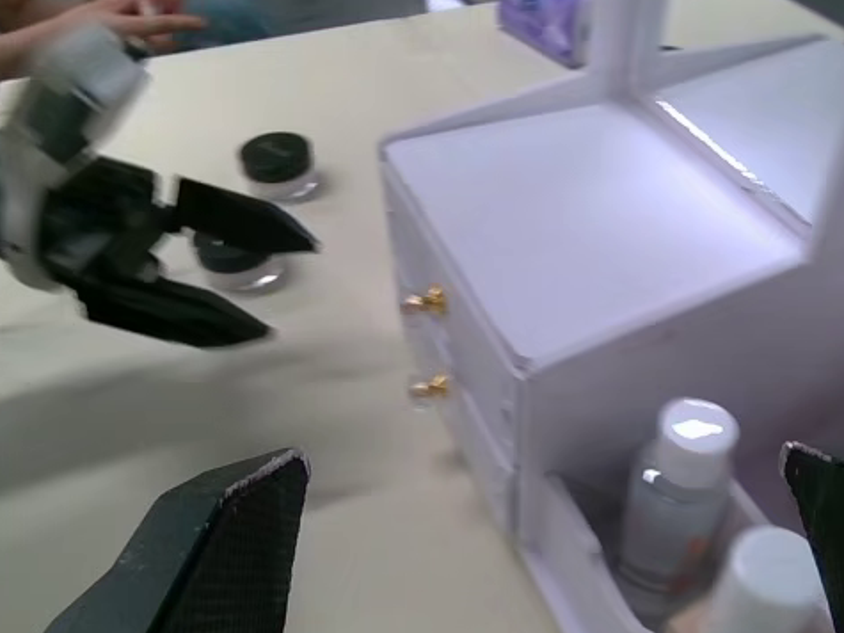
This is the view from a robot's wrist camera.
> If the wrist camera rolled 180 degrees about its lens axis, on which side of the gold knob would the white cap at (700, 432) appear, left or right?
left
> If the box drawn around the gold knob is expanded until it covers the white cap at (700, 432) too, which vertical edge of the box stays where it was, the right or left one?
left
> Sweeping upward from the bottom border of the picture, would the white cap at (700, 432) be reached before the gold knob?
yes
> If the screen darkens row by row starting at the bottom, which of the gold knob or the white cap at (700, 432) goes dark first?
the white cap
